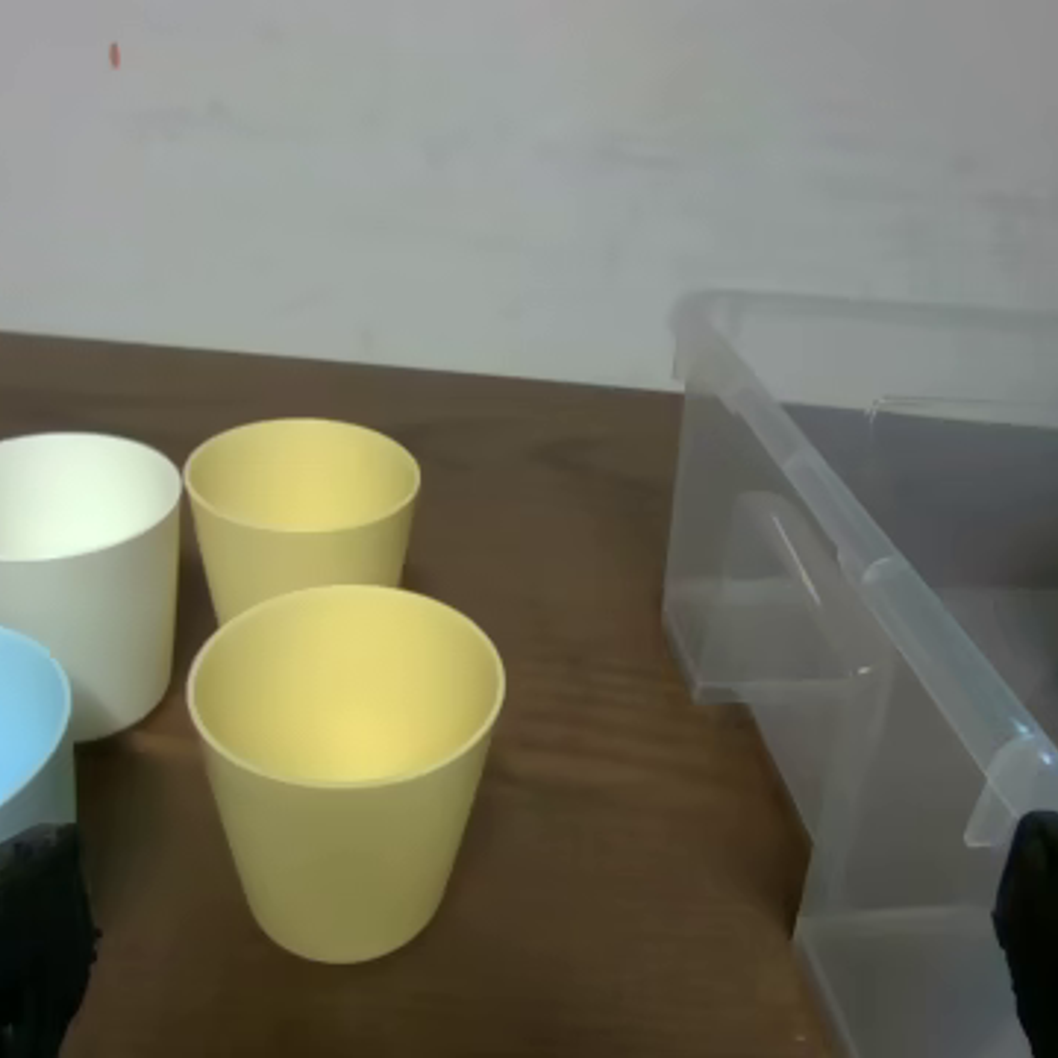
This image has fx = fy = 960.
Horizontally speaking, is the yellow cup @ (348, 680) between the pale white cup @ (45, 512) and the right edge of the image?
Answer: Yes.
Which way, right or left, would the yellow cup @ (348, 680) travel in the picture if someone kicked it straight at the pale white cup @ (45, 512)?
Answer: Left.
